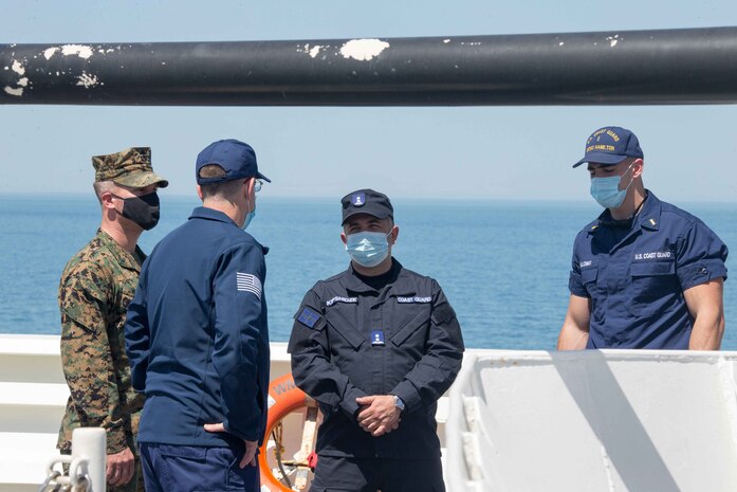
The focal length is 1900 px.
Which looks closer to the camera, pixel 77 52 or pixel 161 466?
pixel 77 52

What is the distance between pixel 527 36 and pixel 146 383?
3223 mm

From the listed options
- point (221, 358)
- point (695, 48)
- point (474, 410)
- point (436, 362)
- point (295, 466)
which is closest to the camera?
point (695, 48)

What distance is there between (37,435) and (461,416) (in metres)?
5.26

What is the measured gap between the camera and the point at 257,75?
2.83m

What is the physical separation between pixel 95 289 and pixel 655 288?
6.54 ft

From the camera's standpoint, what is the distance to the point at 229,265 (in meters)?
5.39

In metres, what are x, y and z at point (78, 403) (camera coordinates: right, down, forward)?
(-0.93, 0.50, 6.09)

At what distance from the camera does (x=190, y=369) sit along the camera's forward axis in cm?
542

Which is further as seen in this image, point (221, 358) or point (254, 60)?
point (221, 358)

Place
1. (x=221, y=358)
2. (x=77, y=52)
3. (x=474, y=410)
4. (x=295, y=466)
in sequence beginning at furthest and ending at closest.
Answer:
(x=295, y=466)
(x=221, y=358)
(x=474, y=410)
(x=77, y=52)

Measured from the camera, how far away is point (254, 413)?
17.7 ft

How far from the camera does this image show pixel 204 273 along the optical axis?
5430 millimetres

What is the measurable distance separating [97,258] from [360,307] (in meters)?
1.03

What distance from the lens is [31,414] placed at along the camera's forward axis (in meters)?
9.20

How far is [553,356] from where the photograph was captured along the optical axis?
15.7 ft

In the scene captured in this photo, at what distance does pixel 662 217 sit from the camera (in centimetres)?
692

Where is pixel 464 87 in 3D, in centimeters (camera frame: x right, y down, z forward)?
(14, -23, 270)

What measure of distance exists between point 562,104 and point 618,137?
4.38 meters

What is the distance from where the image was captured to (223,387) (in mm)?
5296

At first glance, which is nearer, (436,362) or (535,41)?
(535,41)

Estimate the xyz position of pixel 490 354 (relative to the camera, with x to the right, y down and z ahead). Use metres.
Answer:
(0.30, 0.27, 4.68)

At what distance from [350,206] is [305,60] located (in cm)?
429
